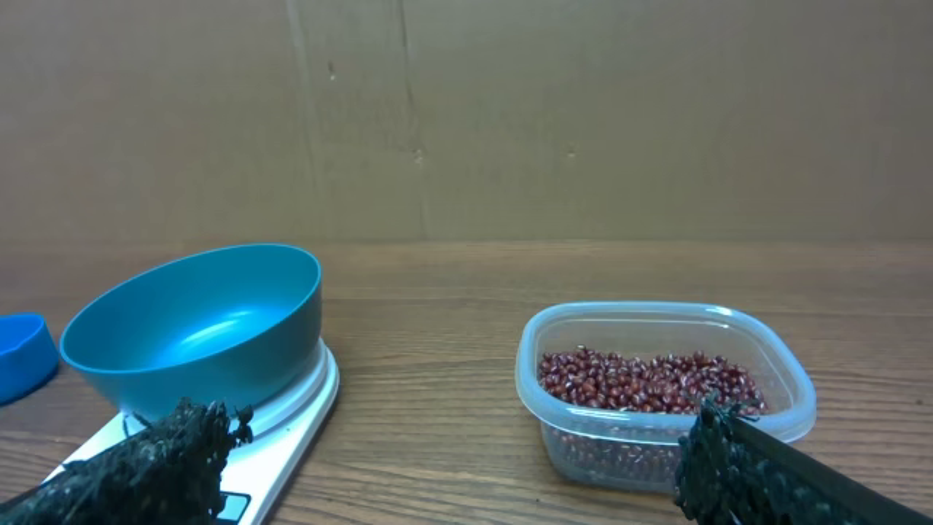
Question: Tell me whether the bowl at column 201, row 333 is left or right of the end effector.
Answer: left

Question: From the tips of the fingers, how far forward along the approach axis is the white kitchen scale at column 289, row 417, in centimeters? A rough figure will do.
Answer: approx. 18 cm

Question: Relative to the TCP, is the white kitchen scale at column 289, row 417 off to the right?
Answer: no

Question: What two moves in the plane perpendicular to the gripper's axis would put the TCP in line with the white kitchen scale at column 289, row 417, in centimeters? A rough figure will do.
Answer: 12 cm left, 16 cm down

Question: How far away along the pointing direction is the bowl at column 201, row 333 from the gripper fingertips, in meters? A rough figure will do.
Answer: approx. 0.26 m

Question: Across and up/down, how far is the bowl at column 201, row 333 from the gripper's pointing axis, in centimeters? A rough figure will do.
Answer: 22 cm left, 15 cm down

